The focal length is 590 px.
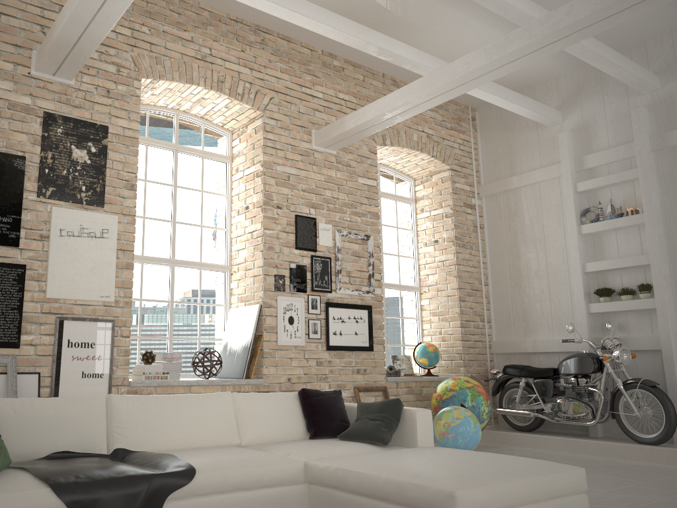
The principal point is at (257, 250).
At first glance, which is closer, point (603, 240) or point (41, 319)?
point (41, 319)

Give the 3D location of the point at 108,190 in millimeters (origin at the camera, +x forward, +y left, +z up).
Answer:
(5364, 1351, 553)

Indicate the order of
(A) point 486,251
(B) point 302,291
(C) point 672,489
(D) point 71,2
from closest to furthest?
(D) point 71,2, (C) point 672,489, (B) point 302,291, (A) point 486,251

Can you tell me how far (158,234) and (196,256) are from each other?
0.50 m

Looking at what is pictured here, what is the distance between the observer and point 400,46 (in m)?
6.07

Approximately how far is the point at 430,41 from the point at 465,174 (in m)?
2.19

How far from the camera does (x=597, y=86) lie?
7383mm

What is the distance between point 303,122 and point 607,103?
150 inches

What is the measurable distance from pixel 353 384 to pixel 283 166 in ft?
8.43

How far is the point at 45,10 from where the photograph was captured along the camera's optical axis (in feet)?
17.4

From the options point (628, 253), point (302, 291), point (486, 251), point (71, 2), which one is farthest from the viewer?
point (486, 251)

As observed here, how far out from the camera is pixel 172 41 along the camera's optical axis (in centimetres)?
601

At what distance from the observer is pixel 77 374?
194 inches

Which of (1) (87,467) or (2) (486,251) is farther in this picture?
(2) (486,251)

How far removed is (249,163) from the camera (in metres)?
6.64

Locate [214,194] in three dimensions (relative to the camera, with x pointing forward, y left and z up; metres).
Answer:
(6.82, 0.49, 0.65)

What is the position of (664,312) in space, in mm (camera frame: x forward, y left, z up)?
(6358, -4396, -664)

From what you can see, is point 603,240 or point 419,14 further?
point 603,240

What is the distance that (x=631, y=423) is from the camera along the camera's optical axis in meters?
6.65

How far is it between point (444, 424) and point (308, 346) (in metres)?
1.59

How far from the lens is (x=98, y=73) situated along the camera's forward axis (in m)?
5.49

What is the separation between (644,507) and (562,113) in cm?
525

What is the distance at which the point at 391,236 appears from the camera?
8391 millimetres
